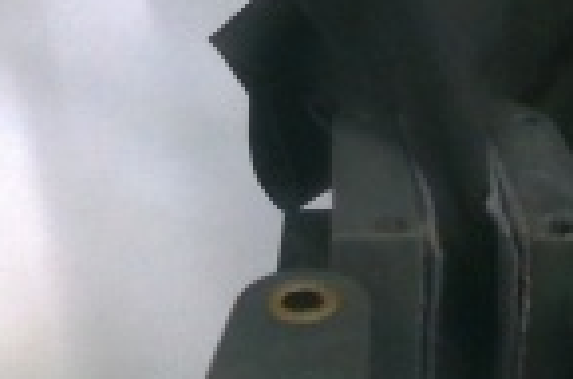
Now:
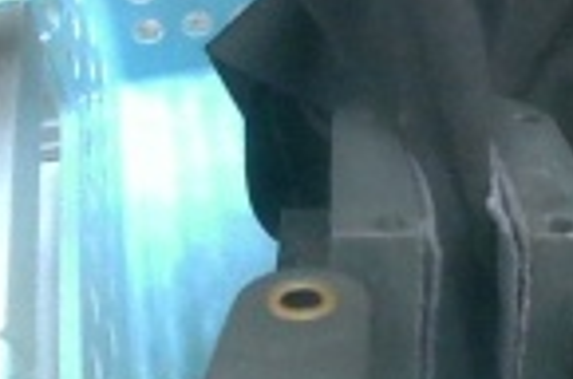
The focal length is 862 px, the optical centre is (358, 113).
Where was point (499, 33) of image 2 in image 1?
moved
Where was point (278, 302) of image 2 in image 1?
on the gripper
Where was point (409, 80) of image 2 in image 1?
moved
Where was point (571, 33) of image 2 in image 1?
moved
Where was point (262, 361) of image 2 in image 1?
on the gripper
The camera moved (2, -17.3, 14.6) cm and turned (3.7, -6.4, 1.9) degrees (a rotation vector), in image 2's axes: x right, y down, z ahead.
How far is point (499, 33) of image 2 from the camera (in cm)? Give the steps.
In image 1: it moved, so can't triangulate
Depth ≈ 11.2 cm
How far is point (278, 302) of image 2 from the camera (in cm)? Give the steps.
In image 1: it moves with the camera, so can't triangulate
Depth ≈ 7.0 cm
